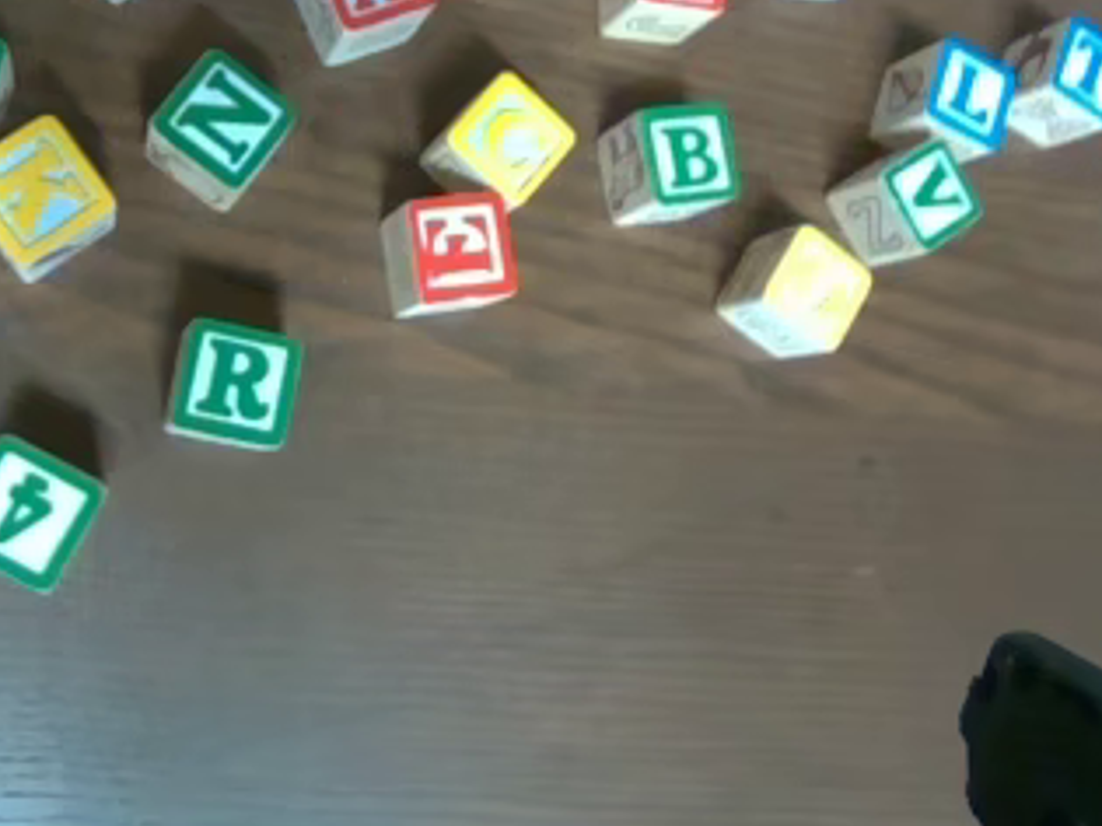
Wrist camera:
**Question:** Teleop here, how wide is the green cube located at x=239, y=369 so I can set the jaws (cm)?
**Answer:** approximately 3.2 cm

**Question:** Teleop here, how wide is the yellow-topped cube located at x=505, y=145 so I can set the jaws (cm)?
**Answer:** approximately 3.5 cm

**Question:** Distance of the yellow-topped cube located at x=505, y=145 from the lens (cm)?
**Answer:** approximately 32.8 cm

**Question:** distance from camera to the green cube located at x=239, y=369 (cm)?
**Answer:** approximately 29.9 cm

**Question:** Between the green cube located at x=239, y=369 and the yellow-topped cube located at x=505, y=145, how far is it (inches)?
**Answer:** approximately 3.9 in

